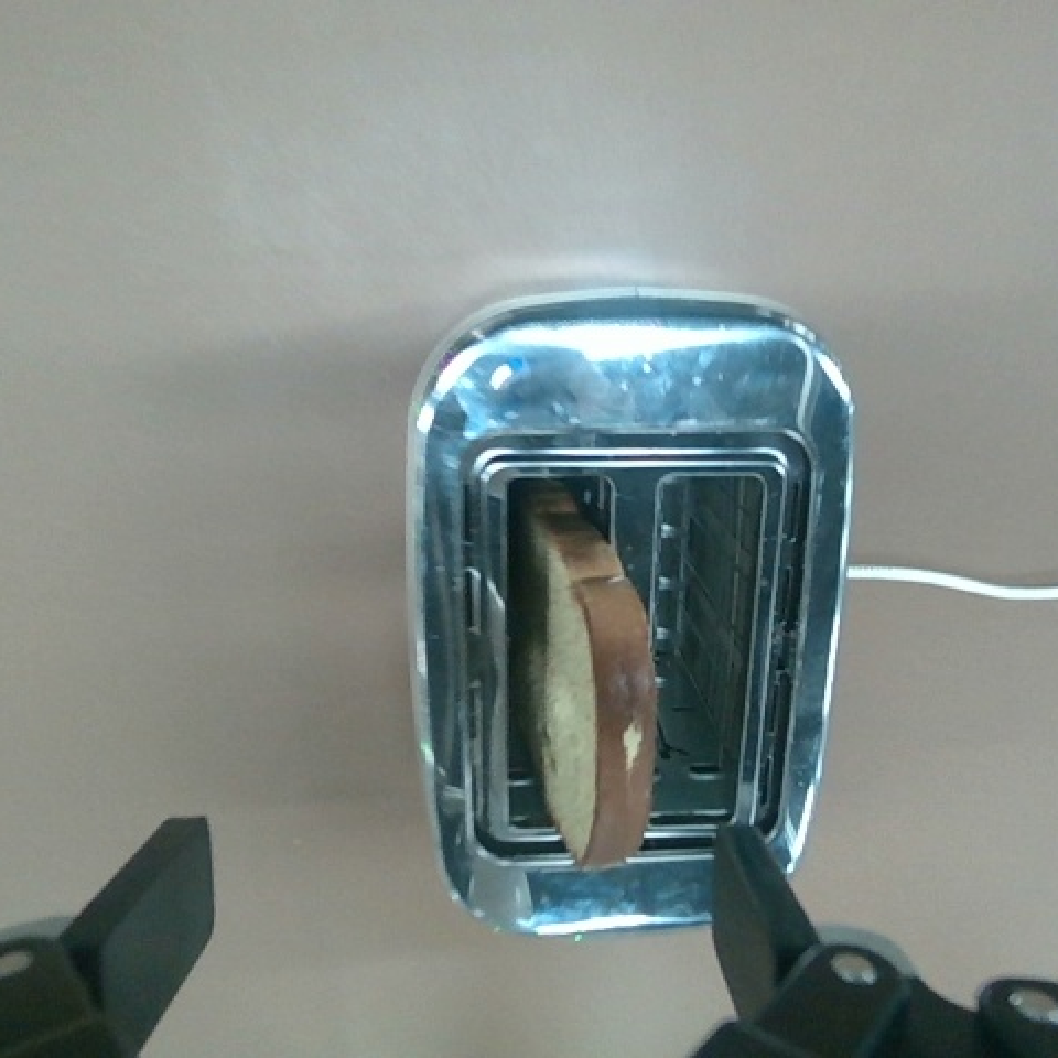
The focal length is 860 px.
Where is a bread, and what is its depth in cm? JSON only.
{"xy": [583, 693], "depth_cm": 26.1}
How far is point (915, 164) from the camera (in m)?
0.431
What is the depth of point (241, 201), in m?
0.424
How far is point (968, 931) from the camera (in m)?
0.576
